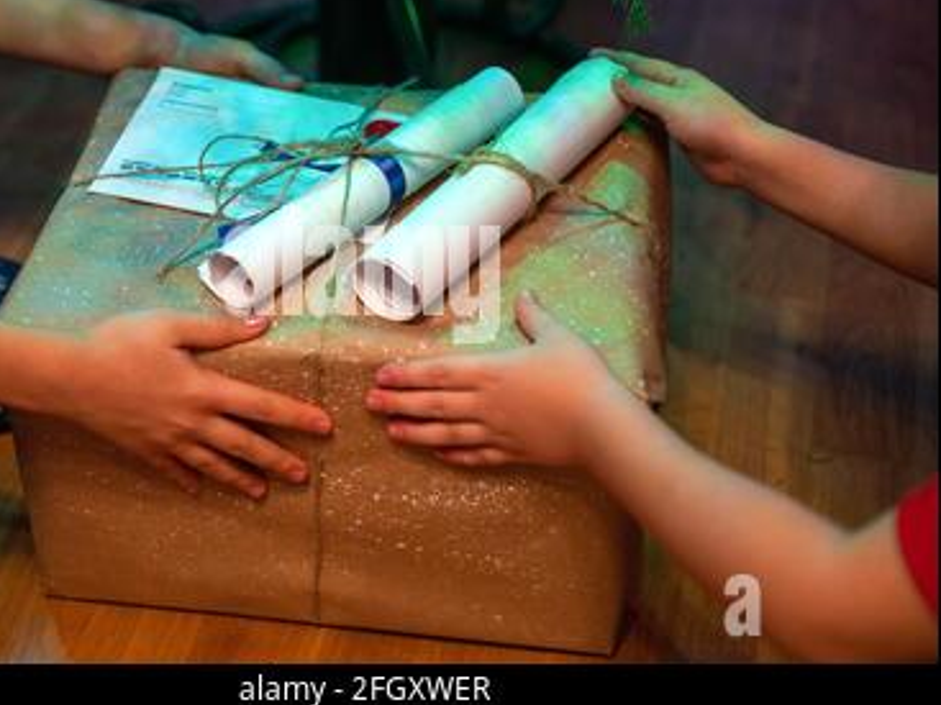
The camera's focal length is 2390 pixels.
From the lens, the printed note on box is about 5 feet away.
